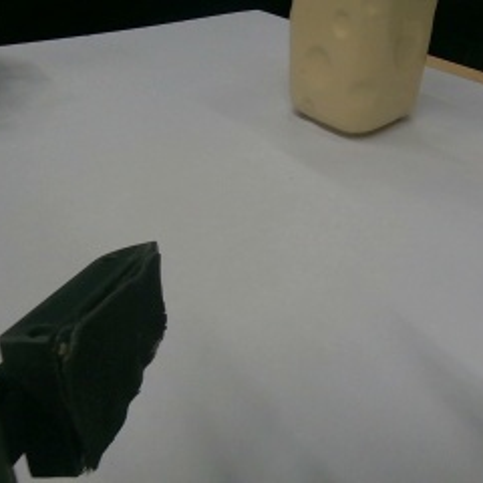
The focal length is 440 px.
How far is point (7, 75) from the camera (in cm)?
40.9
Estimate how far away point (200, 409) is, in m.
0.16
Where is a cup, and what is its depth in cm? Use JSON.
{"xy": [361, 61], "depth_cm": 28.9}
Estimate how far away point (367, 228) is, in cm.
24.4
